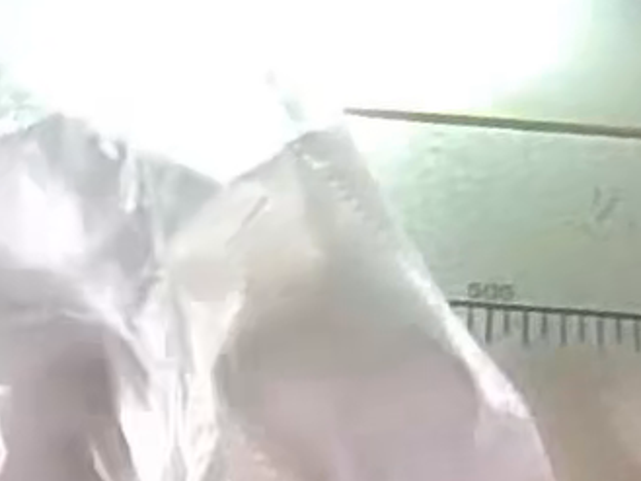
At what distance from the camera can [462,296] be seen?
0.363 m

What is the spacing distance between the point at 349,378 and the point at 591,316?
0.068m

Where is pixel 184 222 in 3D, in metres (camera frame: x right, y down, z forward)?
(-0.034, -0.004, 0.343)

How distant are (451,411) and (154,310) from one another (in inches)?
3.15

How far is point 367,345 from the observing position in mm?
352

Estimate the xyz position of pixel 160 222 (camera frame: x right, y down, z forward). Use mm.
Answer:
(-40, -4, 342)

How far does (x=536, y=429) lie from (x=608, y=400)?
0.074 ft

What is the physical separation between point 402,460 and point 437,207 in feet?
0.241

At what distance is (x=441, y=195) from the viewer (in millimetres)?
380

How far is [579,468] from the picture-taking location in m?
0.349

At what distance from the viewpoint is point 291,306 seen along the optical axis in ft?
1.178

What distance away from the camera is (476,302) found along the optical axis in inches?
14.25

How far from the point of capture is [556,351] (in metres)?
0.351

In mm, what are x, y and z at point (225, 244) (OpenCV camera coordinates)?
(-24, 1, 347)

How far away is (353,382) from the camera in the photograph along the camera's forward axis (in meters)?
0.352

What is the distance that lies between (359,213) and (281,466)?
0.229ft

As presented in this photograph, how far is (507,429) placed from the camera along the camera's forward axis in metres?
0.343

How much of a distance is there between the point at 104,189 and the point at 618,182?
5.76 inches
